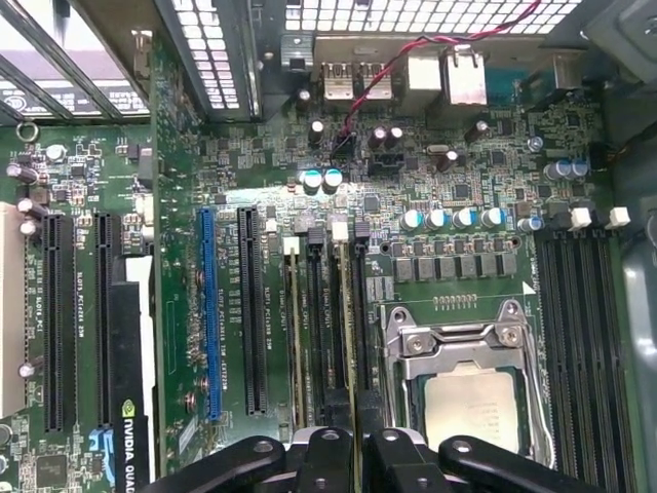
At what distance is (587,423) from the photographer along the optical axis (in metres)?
0.19

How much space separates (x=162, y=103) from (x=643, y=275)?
22.9 centimetres

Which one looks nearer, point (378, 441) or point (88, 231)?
point (378, 441)

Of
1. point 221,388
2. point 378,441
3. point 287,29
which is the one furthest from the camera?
point 221,388

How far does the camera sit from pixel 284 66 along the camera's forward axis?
0.17 meters

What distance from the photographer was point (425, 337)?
0.18 metres

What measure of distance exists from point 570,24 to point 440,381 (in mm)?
160

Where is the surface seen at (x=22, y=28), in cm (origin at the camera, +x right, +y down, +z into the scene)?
(-9.0, -6.6, 11.9)

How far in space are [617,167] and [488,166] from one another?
0.222 ft

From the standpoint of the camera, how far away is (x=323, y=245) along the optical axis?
0.606ft

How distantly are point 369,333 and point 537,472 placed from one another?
0.10 metres

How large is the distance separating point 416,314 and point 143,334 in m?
0.12

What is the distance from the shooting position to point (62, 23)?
0.655ft

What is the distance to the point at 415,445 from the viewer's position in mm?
111

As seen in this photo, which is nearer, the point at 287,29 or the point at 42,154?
the point at 287,29

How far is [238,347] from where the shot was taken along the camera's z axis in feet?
0.60

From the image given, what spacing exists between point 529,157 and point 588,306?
0.260 ft

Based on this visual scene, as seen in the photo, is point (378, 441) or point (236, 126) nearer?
point (378, 441)

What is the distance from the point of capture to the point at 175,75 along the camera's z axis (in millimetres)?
135

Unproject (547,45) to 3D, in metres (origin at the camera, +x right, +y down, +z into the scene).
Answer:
(0.097, -0.091, 0.177)

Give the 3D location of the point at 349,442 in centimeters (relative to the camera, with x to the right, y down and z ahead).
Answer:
(0.6, 5.3, 11.3)

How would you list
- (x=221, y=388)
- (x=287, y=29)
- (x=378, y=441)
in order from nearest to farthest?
(x=378, y=441) < (x=287, y=29) < (x=221, y=388)

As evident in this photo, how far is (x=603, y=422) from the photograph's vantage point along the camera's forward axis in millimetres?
194
